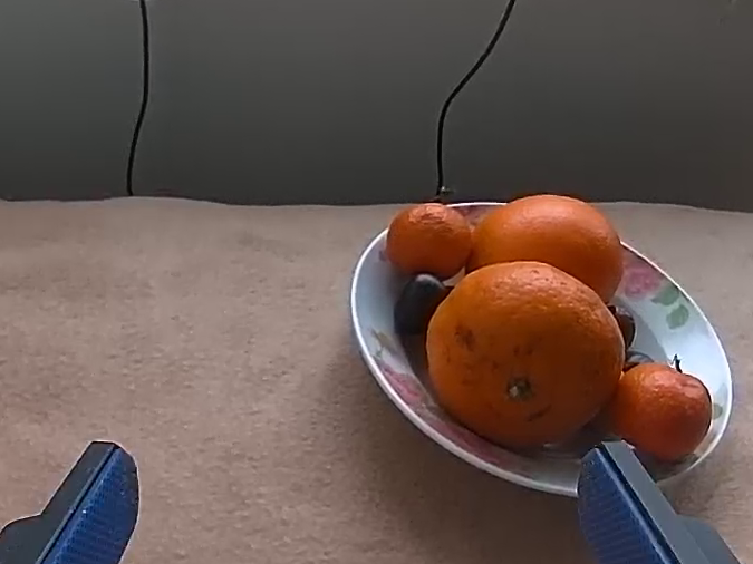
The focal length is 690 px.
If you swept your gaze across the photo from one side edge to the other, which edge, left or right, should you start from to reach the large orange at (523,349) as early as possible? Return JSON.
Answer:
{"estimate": "right"}
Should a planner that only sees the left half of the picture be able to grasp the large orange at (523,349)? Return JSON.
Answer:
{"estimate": "no"}
